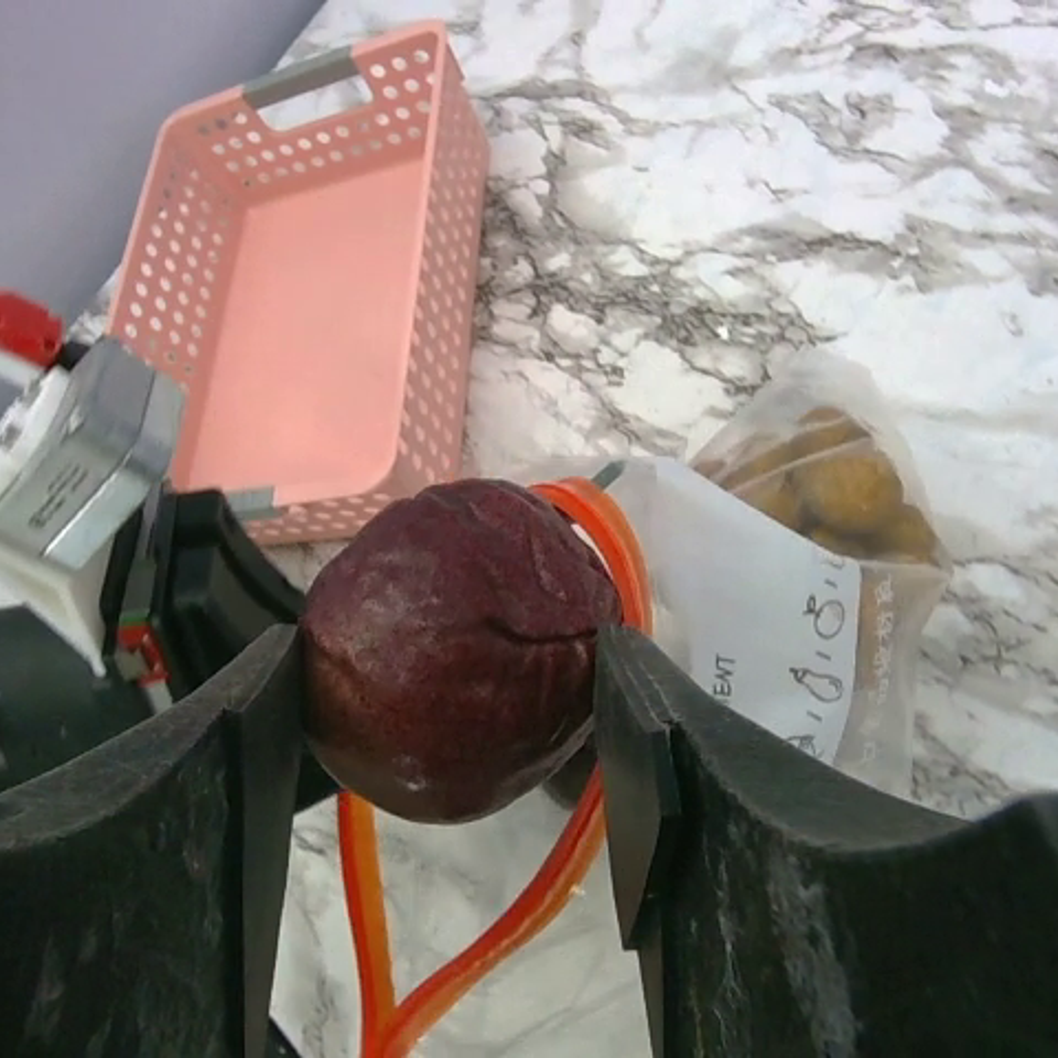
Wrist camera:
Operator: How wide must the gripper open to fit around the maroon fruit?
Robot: roughly 5.7 cm
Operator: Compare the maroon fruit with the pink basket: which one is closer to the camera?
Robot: the maroon fruit
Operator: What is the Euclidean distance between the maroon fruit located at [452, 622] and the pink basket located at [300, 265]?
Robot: roughly 50.1 cm
